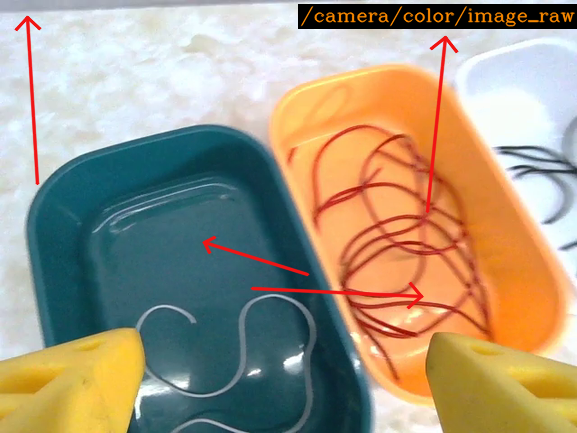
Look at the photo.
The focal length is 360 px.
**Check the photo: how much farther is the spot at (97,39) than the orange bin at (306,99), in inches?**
Relative to the camera, the spot at (97,39) is deeper than the orange bin at (306,99) by 2.3 inches.

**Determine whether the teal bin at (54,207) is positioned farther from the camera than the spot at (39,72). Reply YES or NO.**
NO

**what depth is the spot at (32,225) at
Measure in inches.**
From where the picture was taken, the spot at (32,225) is about 8.4 inches away.

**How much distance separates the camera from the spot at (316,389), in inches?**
The spot at (316,389) sits 10.2 inches from the camera.

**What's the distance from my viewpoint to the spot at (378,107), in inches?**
The spot at (378,107) is at a depth of 13.0 inches.

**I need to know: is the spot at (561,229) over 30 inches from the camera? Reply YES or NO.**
NO

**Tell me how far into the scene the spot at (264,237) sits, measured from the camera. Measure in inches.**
The image puts the spot at (264,237) at a depth of 11.6 inches.

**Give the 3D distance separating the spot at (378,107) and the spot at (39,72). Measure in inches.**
As the crow flies, the spot at (378,107) to the spot at (39,72) is 12.4 inches.

